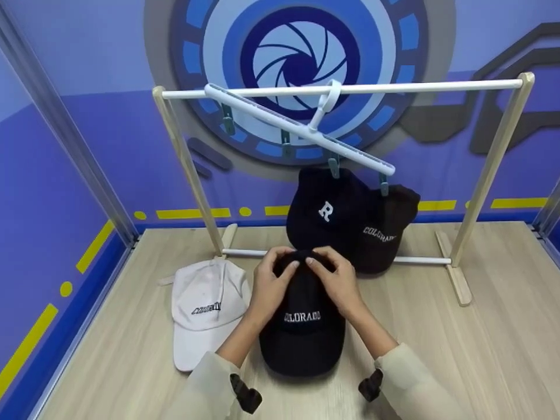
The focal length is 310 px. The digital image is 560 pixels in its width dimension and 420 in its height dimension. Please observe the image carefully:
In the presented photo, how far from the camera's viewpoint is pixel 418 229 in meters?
0.846

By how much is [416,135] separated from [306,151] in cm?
26.5

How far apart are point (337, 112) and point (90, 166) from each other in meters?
0.629

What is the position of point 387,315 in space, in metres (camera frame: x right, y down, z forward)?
(0.240, 0.235, 0.678)

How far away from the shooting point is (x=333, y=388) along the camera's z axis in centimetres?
58.1

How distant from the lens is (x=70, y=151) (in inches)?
30.37

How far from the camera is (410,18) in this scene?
0.545 metres

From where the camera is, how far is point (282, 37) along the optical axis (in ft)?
1.933

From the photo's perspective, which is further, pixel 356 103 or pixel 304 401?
pixel 356 103

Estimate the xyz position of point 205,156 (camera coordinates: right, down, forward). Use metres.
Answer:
(-0.185, -0.136, 0.788)

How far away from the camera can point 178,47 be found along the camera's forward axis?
2.020 feet

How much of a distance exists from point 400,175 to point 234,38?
504mm

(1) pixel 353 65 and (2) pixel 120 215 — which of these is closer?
(1) pixel 353 65

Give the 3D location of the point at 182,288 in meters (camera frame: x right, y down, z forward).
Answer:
(-0.229, 0.186, 0.749)

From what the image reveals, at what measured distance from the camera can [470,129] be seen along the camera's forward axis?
0.684 m

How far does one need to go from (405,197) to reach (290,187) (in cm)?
32.0

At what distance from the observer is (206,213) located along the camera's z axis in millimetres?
740

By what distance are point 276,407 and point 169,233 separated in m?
0.575

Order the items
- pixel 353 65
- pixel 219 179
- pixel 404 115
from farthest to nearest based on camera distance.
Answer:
1. pixel 219 179
2. pixel 404 115
3. pixel 353 65

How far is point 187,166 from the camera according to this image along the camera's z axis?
2.122ft

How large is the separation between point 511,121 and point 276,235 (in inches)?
23.94

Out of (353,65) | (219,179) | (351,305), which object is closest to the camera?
(351,305)

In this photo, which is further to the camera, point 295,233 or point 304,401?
point 295,233
